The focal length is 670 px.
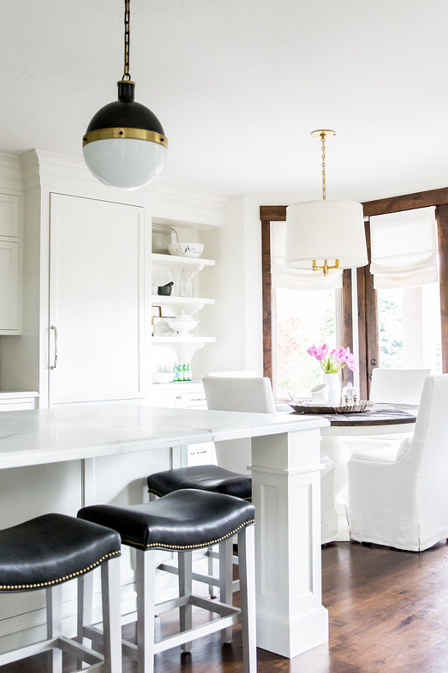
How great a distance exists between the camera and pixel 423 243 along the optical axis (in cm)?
562

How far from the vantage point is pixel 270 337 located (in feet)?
19.7

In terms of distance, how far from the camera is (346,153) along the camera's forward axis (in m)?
4.86

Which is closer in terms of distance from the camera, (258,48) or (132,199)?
(258,48)

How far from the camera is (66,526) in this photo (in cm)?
184

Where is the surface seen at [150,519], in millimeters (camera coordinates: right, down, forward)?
(-207, 515, 1898)

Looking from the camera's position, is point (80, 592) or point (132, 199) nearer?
point (80, 592)

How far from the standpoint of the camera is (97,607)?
8.24 ft

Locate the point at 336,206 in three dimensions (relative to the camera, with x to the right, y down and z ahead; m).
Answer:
(0.67, -0.77, 4.00)

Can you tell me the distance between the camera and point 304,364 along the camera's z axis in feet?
20.1

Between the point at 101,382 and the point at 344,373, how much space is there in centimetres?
236

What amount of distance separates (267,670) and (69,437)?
3.51 ft

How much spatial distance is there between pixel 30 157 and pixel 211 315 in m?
2.25

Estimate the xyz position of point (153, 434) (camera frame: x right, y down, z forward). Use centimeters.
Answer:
(-20, 28, 194)

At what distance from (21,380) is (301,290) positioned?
2.65 meters

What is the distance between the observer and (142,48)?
3.14 meters

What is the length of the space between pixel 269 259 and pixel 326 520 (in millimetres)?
2803

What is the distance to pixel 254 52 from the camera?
3.21m

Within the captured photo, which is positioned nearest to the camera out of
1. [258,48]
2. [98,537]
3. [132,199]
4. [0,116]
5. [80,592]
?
[98,537]

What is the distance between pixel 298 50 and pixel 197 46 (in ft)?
1.58

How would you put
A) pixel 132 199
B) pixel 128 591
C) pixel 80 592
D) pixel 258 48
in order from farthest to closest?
pixel 132 199 > pixel 258 48 > pixel 128 591 > pixel 80 592

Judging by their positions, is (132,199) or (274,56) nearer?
(274,56)

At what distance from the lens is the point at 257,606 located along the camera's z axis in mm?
2433
